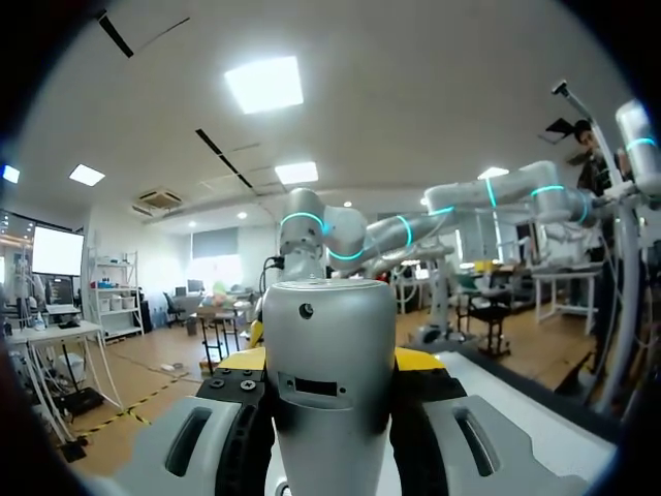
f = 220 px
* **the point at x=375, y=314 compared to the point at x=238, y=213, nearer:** the point at x=375, y=314
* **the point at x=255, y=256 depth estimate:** 4.65 m
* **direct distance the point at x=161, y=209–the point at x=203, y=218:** 1.03 m
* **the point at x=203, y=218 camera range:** 4.09 m
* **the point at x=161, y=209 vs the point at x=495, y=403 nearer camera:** the point at x=495, y=403
